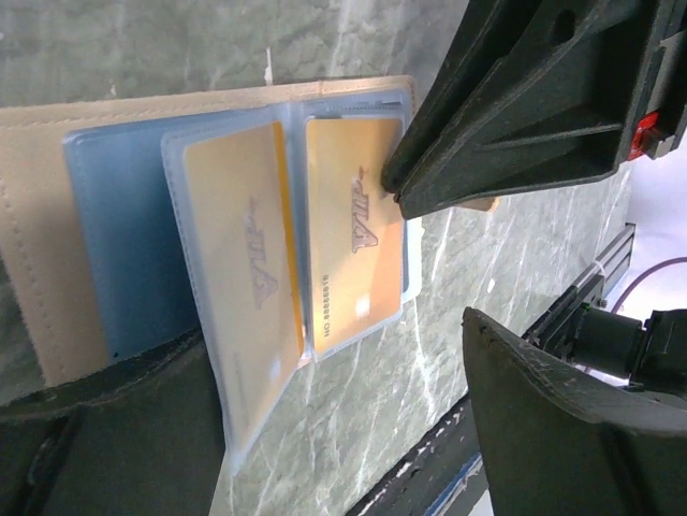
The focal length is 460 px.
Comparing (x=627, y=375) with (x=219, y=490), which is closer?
(x=219, y=490)

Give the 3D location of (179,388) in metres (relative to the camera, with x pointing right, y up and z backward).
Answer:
(-0.034, -0.027, -0.098)

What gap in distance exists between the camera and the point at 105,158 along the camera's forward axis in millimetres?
117

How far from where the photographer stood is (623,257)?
644 millimetres

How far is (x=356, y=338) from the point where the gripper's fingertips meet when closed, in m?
0.048

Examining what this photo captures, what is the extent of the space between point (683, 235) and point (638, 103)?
625mm

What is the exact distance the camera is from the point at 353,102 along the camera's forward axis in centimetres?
17.6

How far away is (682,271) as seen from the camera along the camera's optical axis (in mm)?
643

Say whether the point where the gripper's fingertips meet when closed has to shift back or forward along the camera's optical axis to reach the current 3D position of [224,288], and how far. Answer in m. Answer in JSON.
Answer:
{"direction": "back", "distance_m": 0.023}

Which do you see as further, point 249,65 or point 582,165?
point 582,165

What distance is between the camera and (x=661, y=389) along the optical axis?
392mm

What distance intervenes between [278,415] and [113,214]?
10.2 cm

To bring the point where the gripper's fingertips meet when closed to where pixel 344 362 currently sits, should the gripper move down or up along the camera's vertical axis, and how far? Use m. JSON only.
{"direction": "down", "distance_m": 0.029}

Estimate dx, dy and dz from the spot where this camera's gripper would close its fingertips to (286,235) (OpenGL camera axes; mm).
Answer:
(-22, 26, -6)

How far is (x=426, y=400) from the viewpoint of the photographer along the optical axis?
0.915ft

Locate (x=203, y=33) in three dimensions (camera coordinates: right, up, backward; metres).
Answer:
(-0.038, 0.062, -0.130)

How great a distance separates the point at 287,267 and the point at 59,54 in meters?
0.083

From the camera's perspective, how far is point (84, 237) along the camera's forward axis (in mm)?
119

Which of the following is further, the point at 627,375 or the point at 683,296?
the point at 683,296

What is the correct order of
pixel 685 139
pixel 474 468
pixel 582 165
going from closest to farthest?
pixel 582 165, pixel 474 468, pixel 685 139

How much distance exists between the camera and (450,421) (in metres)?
0.310

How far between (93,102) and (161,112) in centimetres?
1.7

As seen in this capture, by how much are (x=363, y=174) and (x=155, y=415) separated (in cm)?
11.5

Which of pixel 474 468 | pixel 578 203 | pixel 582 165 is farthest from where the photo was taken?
pixel 578 203

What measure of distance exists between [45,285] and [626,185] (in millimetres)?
644

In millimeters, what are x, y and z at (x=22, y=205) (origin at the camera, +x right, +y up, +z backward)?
(-72, 12, -108)

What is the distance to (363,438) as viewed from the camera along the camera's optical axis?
235 millimetres
